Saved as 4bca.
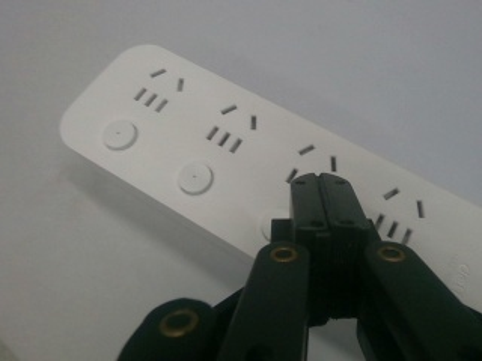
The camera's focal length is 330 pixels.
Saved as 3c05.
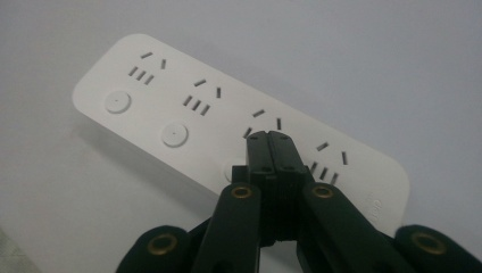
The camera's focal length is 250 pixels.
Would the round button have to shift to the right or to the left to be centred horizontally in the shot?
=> right
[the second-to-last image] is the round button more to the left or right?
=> left
